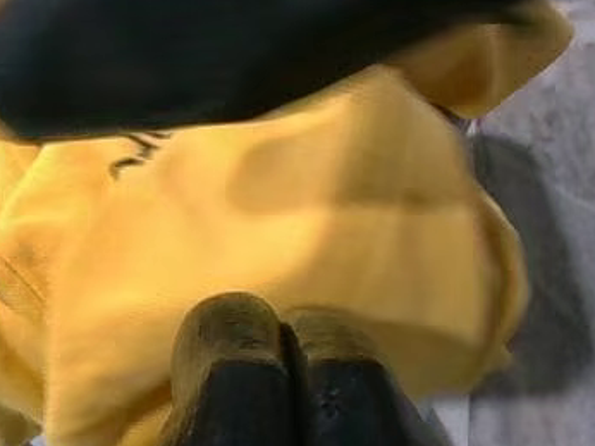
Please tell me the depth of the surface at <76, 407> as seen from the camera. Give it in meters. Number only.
0.185

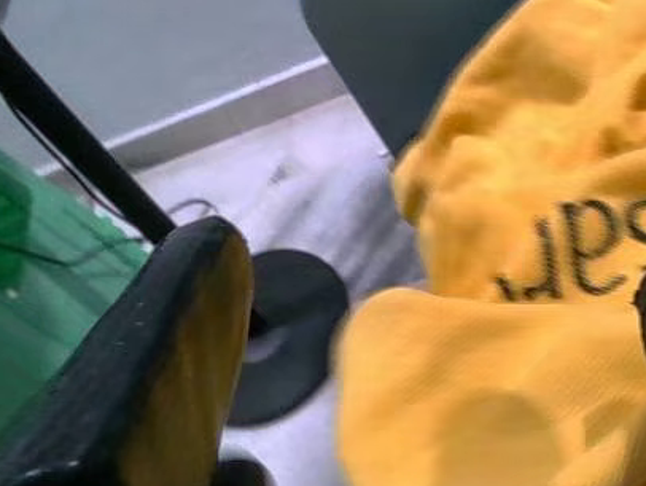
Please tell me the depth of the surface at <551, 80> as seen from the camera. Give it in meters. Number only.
0.222

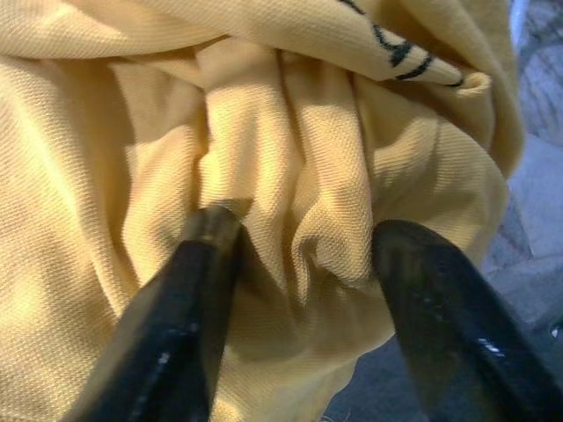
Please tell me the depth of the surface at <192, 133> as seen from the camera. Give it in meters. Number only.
0.098

